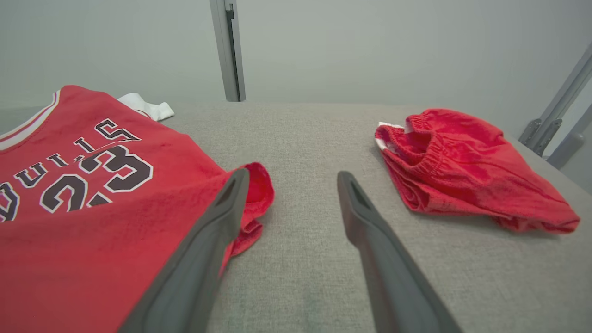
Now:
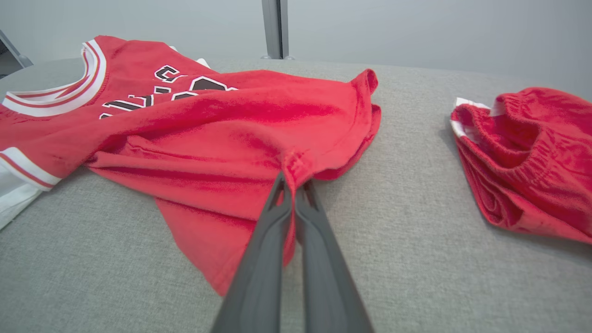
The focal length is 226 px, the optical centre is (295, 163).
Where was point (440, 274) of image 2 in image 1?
hidden
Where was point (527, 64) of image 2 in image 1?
[441, 96]
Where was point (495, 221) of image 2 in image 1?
[414, 207]
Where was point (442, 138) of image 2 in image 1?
[372, 153]
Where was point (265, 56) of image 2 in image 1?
[224, 100]
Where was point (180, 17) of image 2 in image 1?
[139, 68]
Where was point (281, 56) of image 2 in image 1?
[239, 100]
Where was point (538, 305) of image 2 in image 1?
[457, 267]
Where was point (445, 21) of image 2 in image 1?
[372, 68]
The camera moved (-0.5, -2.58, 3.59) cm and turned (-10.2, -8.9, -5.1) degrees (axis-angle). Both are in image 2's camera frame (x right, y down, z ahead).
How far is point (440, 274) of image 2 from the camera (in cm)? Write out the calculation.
Same point in image 1: hidden, so can't triangulate
Estimated depth ≈ 14.7 cm
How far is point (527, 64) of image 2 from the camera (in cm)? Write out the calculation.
Same point in image 1: (441, 96)
Lens distortion: too large to triangulate
Estimated depth ≈ 53.0 cm
